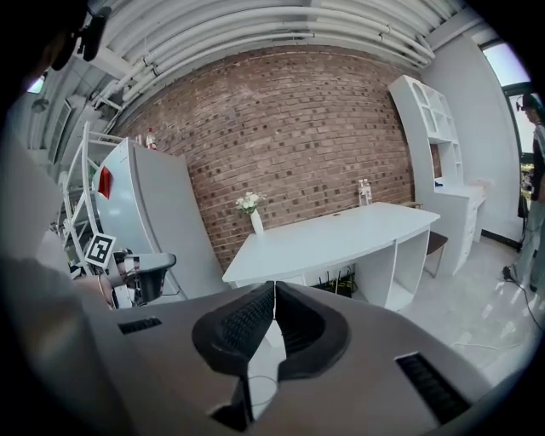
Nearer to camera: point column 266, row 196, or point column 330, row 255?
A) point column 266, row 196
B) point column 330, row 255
B)
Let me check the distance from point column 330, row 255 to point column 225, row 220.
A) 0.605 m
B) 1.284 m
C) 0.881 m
C)
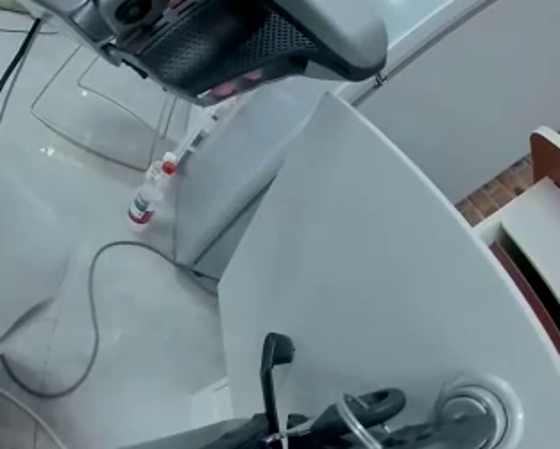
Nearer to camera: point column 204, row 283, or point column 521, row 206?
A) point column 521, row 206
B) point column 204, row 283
A)
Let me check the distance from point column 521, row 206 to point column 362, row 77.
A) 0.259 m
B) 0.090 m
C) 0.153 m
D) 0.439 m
A)
